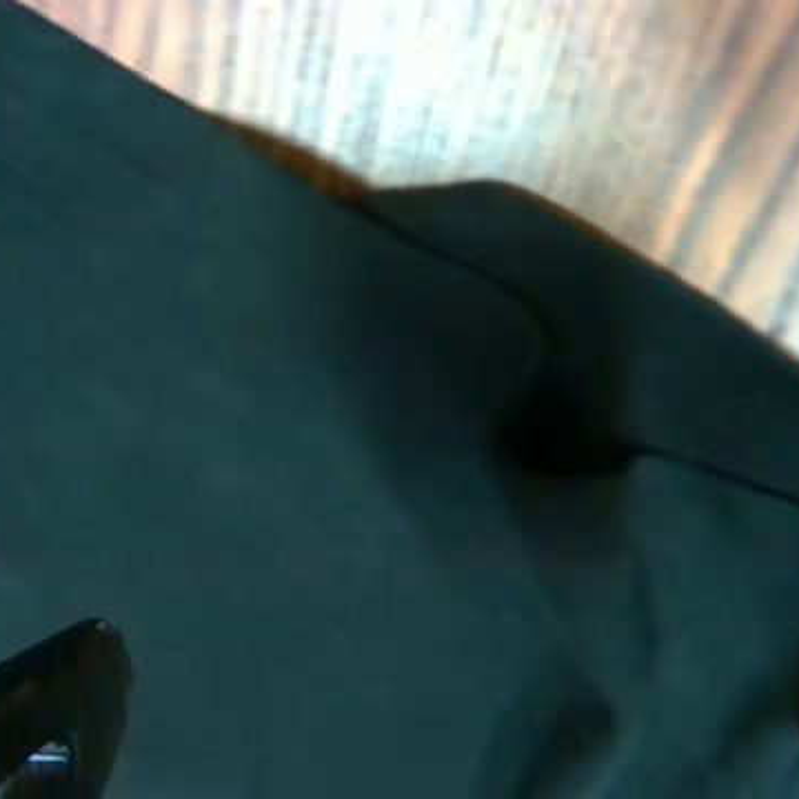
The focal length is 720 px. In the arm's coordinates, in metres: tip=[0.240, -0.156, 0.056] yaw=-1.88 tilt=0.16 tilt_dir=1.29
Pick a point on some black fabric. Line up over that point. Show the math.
Black fabric: at (471, 518)
Spot straight below the gripper: (513, 434)
Gap right in the image ≈ -0.009 m
Gap up in the image ≈ -0.023 m
Image right, in the arm's axes = (cos(yaw), sin(yaw)) = (cos(-1.88), sin(-1.88)) = (-0.304, -0.953)
Image up, in the arm's axes = (-sin(yaw), cos(yaw)) = (0.953, -0.304)
Move = gap right × image right + gap up × image up = -0.009 × (-0.304, -0.953) + (-0.023) × (0.953, -0.304) = (-0.019, 0.016) m
Goal = tip + move = (0.240, -0.156) + (-0.019, 0.016) = (0.221, -0.140) m
Length of the move = √((-0.019)² + 0.016²) = 0.025 m
Lined up to begin with (within 0.02 m)? 0.025 ≥ 0.02, so no
